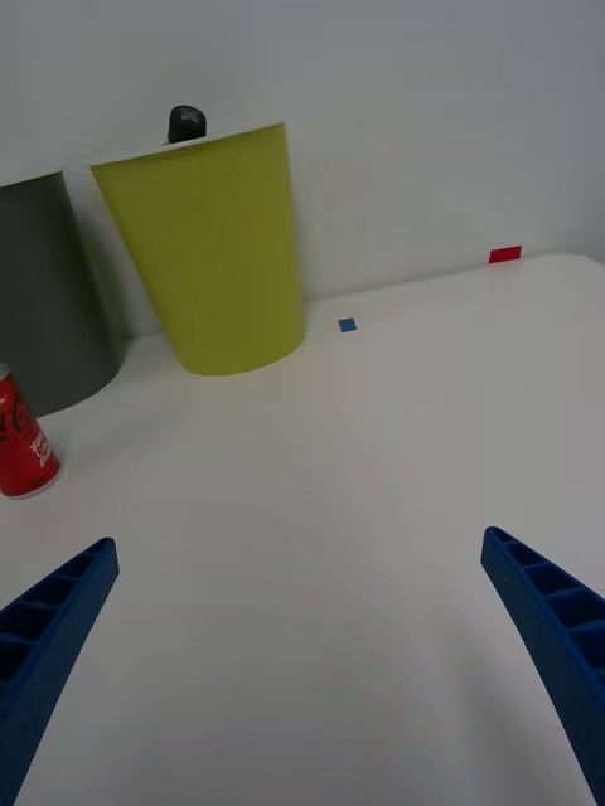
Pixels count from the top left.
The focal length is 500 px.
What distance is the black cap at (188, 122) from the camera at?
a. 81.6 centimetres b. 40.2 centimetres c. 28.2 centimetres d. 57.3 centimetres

b

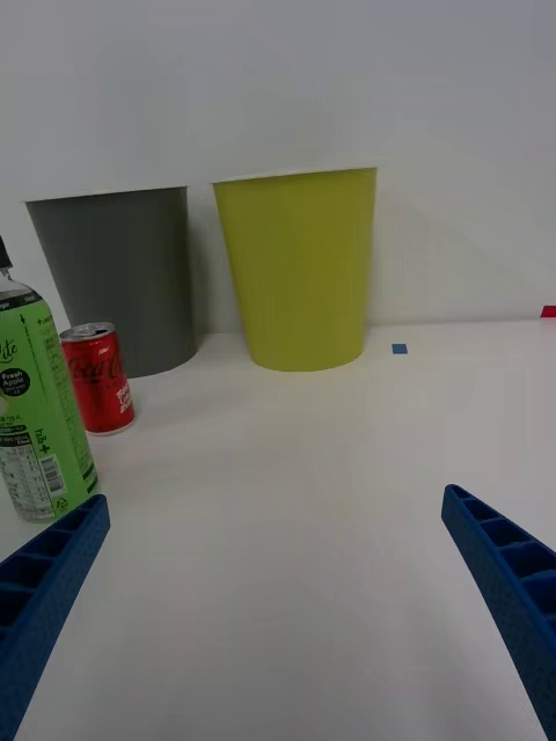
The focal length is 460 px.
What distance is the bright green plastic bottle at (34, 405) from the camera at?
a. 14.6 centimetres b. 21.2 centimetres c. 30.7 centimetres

c

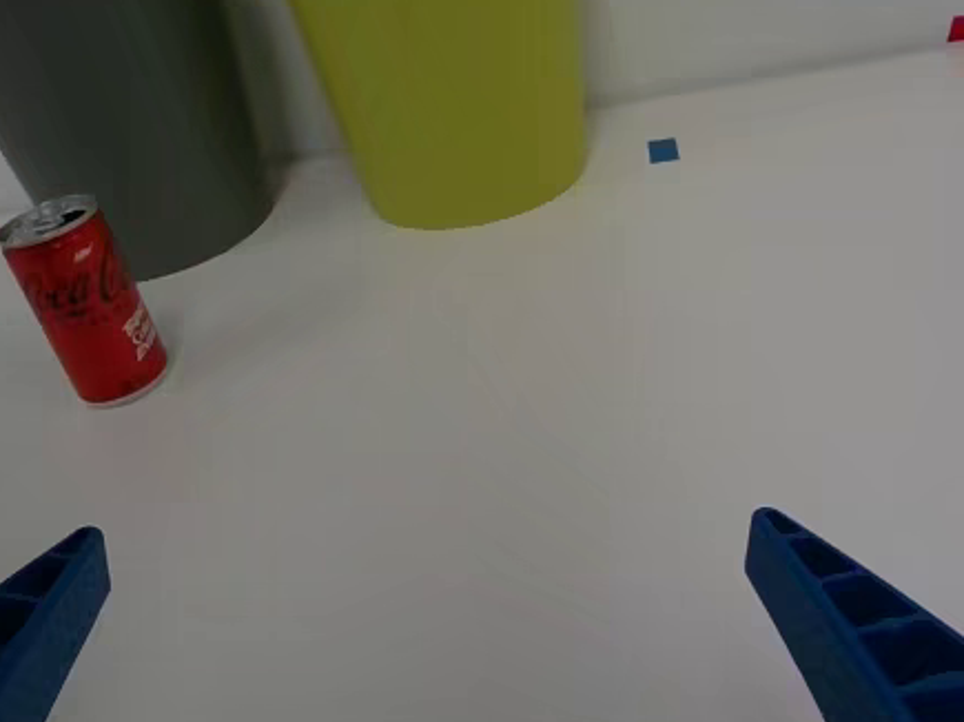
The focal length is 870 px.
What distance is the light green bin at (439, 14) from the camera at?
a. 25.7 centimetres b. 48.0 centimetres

b

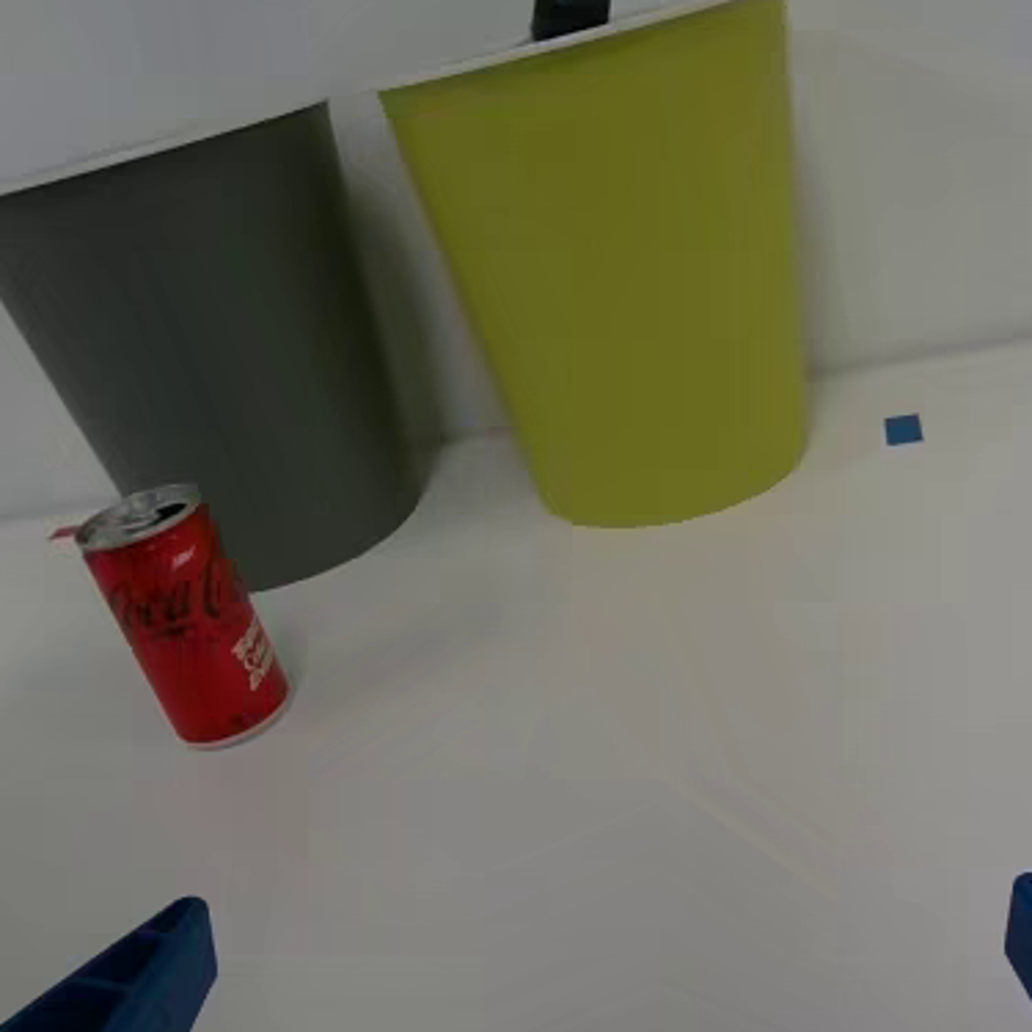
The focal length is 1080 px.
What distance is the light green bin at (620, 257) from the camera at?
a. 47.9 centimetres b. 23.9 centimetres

a

